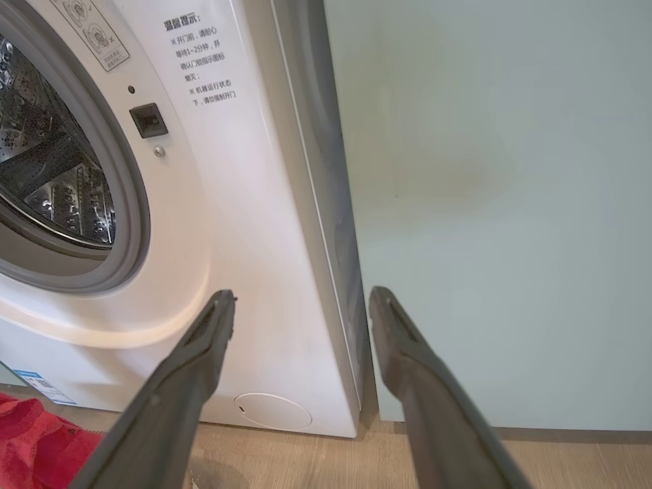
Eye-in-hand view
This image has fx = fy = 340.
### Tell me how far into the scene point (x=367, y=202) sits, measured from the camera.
About 9.6in

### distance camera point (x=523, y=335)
About 12.1in

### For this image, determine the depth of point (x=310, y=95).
About 8.2in

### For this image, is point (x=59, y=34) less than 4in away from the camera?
No

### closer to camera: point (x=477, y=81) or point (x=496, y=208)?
Point (x=477, y=81)

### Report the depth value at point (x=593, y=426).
About 15.3in

